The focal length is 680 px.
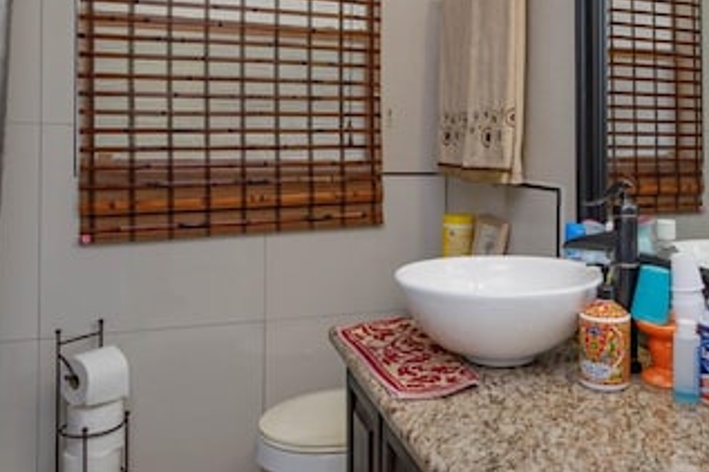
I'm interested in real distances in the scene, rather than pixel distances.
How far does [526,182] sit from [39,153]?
1.41m

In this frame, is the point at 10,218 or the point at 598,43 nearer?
the point at 598,43

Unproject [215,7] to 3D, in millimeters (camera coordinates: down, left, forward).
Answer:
(-718, 421, 2195)

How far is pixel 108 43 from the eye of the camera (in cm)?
214

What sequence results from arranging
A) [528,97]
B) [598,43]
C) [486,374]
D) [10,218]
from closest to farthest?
[486,374], [598,43], [528,97], [10,218]

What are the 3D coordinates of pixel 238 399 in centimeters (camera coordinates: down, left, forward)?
(52, 36, 237)

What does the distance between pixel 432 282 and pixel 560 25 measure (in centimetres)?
78

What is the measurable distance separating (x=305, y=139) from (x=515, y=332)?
135 centimetres

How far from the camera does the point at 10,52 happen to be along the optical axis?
2.00 meters

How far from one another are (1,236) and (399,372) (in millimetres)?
1439

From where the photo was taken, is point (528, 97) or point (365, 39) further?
point (365, 39)

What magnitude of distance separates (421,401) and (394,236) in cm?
137

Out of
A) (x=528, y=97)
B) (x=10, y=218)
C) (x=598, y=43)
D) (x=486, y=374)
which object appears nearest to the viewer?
(x=486, y=374)

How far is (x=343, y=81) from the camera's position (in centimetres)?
232

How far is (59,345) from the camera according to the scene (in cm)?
223

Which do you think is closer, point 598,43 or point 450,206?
point 598,43

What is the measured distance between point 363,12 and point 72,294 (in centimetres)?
126

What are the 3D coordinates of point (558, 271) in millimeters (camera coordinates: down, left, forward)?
(76, -431, 1397)

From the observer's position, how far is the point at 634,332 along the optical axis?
1189 mm

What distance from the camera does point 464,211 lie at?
2350 millimetres

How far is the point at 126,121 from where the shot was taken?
2.17 meters

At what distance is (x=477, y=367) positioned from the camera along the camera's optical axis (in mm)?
1224

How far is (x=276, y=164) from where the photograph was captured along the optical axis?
7.51 feet
